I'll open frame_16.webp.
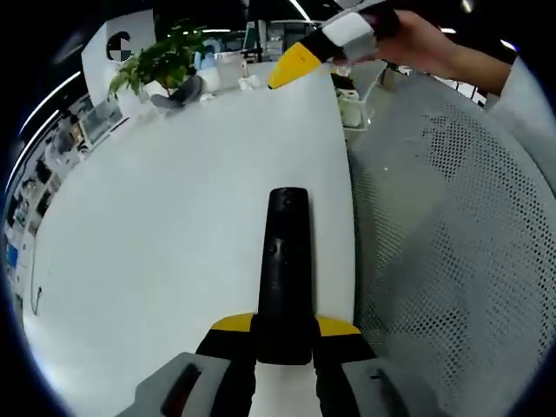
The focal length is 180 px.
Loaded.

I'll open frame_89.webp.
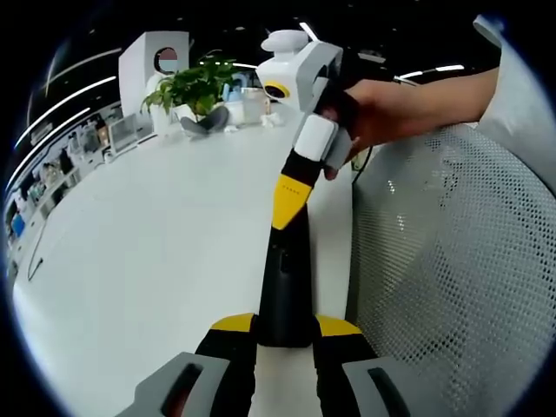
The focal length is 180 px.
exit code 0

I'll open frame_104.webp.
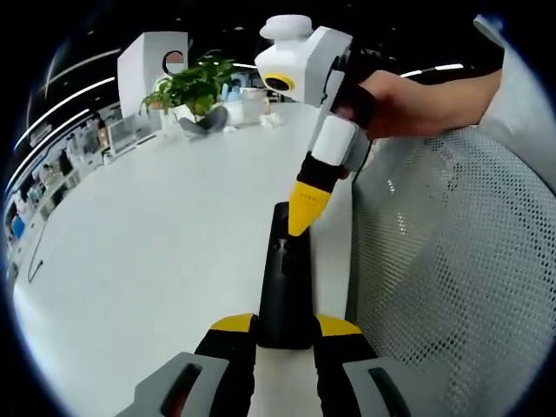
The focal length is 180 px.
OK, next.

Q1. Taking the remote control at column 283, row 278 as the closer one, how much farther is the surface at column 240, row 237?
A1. 53 mm

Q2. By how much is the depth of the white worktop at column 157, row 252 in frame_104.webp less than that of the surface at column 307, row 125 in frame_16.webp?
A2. 116 mm

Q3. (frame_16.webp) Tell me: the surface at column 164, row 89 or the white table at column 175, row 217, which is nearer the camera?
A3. The white table at column 175, row 217

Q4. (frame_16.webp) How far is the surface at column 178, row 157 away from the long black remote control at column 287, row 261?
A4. 248 mm

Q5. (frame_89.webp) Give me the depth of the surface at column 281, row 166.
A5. 304 mm

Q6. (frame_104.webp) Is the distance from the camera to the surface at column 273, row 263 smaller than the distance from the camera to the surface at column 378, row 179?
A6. Yes

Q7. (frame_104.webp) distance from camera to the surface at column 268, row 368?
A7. 94 mm

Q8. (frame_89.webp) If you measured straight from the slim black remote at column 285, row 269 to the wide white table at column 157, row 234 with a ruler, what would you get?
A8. 167 mm

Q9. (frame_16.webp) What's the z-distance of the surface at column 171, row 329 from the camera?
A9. 111 mm

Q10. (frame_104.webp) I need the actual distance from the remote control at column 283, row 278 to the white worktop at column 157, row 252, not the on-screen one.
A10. 145 mm

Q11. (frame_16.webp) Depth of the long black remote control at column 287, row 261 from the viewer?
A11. 118 mm

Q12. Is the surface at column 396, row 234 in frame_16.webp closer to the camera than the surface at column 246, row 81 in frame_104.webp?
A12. Yes

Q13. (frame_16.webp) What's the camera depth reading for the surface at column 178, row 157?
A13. 241 mm

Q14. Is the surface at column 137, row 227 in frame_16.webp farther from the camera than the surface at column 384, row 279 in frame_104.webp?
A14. Yes

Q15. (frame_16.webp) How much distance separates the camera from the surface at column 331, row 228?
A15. 166 mm

